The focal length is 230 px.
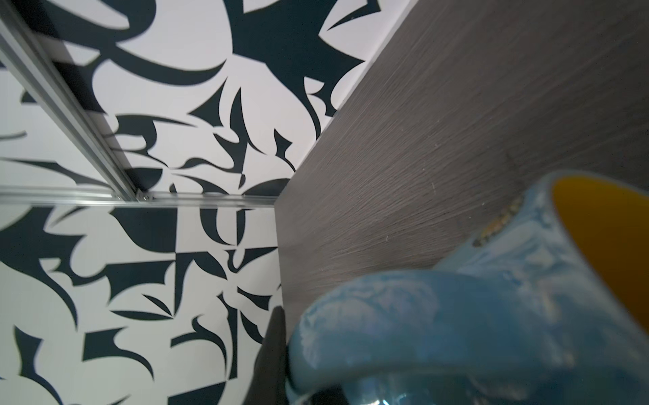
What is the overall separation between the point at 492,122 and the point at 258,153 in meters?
0.457

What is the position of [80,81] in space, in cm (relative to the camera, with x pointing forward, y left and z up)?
(32.5, 32.7, 16.6)

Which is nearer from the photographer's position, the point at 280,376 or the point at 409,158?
the point at 280,376

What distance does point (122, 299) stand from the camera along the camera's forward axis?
576mm

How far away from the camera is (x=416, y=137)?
0.239 m

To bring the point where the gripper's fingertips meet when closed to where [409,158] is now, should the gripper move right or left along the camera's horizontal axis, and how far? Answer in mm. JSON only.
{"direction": "right", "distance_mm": 109}

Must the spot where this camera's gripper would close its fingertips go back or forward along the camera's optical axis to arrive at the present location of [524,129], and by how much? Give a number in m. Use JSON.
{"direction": "forward", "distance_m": 0.063}

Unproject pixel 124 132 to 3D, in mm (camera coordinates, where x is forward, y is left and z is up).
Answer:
(427, 347, 128)

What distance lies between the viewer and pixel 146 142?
461 mm

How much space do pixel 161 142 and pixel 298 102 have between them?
0.295 metres

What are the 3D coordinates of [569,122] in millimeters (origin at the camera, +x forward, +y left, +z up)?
(138, -157, 47)

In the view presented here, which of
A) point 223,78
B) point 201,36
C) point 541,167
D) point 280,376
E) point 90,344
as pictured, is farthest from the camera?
point 90,344

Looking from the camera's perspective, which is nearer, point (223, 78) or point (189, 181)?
point (223, 78)

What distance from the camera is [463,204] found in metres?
0.194

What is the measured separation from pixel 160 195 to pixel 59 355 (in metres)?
0.395

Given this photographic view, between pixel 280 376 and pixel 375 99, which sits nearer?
pixel 280 376

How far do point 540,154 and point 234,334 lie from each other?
722 millimetres

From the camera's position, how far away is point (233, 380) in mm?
611

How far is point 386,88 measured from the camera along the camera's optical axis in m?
0.281

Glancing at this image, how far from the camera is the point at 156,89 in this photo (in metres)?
0.355

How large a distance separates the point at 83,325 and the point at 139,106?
0.510 metres

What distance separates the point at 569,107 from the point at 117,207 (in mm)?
852

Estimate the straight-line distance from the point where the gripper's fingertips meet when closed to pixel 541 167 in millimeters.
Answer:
178

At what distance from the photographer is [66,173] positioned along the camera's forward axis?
516 mm

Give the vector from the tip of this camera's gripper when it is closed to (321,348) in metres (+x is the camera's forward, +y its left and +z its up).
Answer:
(-0.034, -0.004, 0.015)

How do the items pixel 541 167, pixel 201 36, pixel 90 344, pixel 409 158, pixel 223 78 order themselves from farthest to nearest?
pixel 90 344, pixel 223 78, pixel 201 36, pixel 409 158, pixel 541 167

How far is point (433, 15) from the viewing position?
0.224 meters
